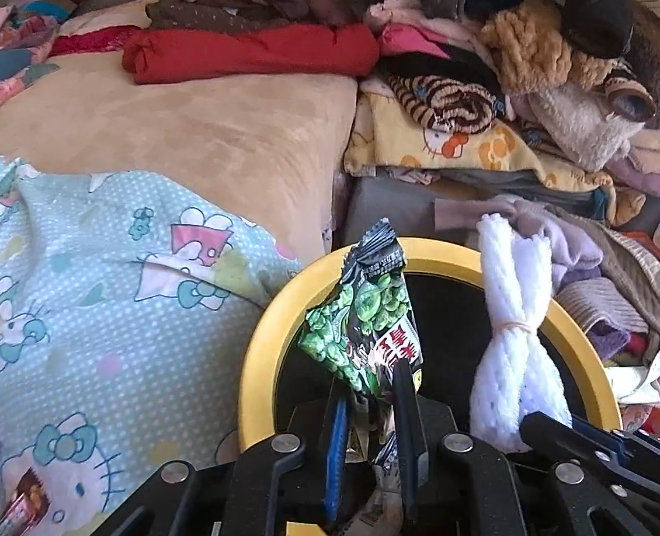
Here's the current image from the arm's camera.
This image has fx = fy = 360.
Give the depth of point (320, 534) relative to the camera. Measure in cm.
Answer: About 12.9cm
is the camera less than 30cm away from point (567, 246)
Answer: No
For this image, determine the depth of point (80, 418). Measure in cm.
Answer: About 16.3cm
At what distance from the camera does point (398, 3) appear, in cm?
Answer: About 59.5cm
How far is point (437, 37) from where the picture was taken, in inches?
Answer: About 24.6in
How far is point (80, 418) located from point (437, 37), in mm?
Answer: About 825mm
